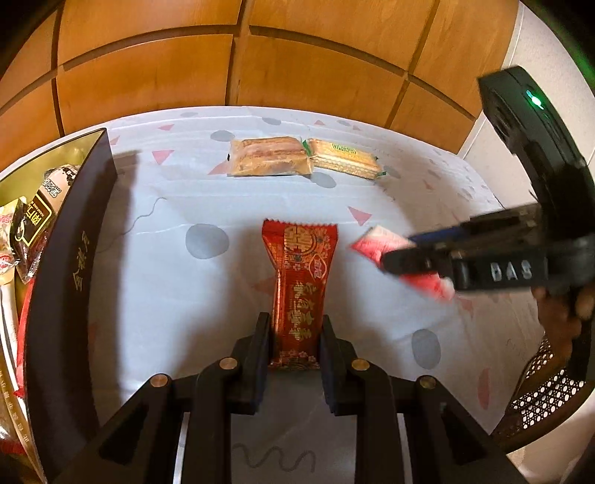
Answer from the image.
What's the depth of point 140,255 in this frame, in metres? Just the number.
0.128
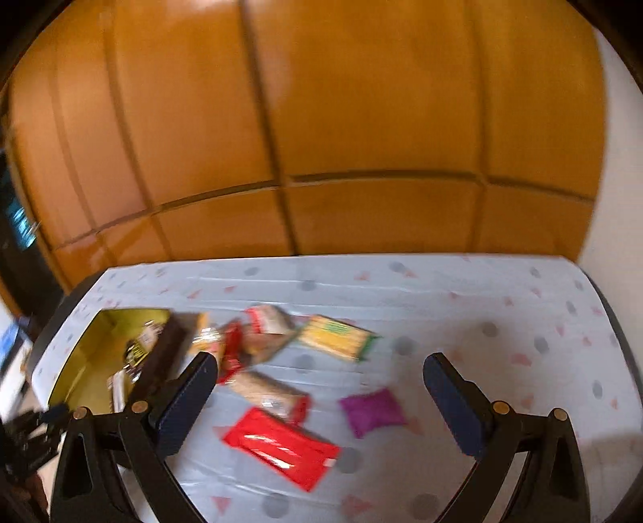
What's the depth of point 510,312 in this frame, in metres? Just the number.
0.313
